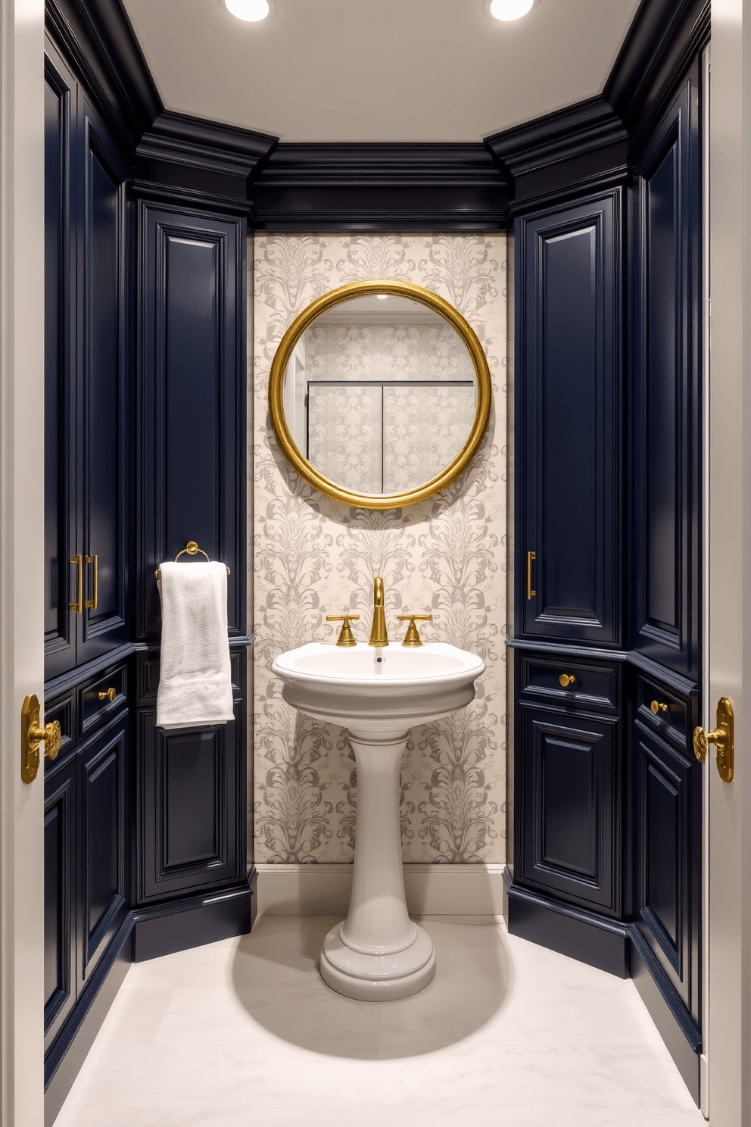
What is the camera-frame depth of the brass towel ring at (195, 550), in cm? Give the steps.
Edges: (155, 575), (230, 568)
Actual size parallel to the image plane ~ 22.8 cm
Size in the image = sqrt((230 - 155)**2 + (575 - 568)**2) = 75 px
Focal length ~ 720 px
Depth = focal length * actual size / size in the image = 720 * 22.8 / 75 = 218.9 cm
